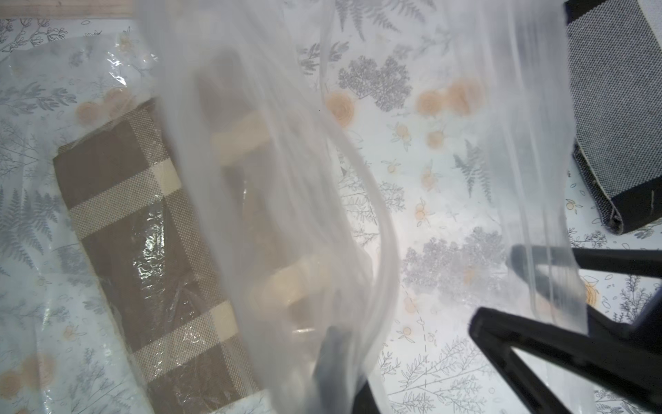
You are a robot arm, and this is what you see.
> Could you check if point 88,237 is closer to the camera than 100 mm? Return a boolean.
false
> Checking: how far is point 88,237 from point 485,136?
444 mm
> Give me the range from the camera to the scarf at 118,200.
245 mm
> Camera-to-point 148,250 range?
240 mm
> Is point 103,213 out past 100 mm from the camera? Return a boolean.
true
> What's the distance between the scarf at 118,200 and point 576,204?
495 mm
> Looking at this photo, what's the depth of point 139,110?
247 mm
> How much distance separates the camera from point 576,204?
256 mm
